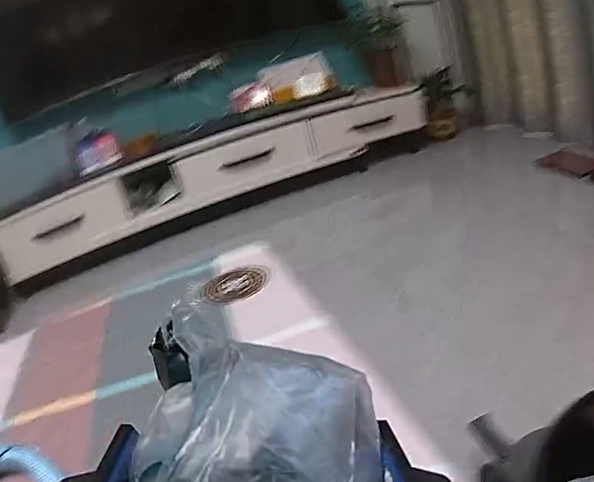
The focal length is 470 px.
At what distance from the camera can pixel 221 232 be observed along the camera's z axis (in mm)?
1951

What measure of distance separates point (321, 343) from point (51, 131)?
1767 mm

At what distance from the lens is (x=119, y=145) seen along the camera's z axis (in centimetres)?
193.4

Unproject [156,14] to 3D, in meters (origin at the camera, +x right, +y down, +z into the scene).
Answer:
(-0.613, -1.067, 1.924)

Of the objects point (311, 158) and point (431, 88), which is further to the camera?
point (431, 88)

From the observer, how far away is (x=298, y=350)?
43.4 centimetres

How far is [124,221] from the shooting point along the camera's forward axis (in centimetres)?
190.4

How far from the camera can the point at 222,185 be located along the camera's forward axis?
2014 mm

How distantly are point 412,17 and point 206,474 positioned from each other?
8.976 feet

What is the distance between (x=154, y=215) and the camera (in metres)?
1.946

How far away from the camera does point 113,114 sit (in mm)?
2022

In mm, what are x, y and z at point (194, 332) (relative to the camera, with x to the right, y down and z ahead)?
(-26, 23, 115)

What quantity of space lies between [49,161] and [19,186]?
0.175 metres

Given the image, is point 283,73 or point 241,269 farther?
point 283,73

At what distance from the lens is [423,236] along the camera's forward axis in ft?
5.000

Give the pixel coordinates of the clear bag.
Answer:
(258, 475)

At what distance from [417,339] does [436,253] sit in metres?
0.420

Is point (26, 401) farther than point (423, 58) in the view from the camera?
No
